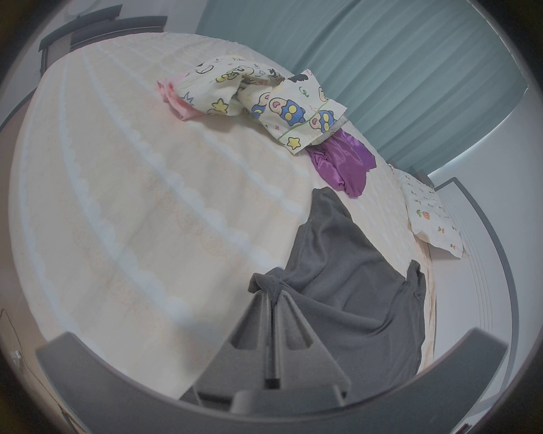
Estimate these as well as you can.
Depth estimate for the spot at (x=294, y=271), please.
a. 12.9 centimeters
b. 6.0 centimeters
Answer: a
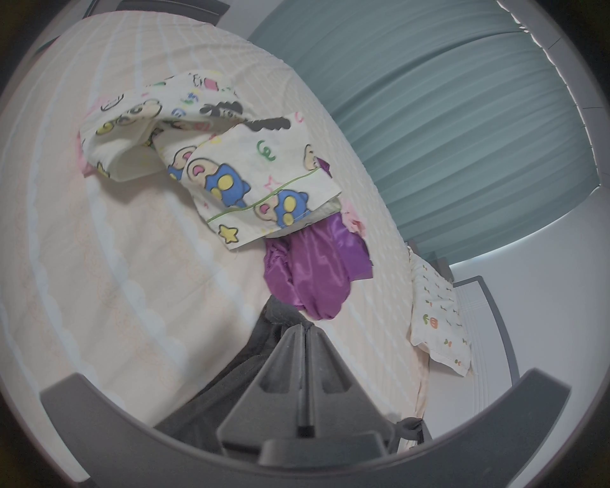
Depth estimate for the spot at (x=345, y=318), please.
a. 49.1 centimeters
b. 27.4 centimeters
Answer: b
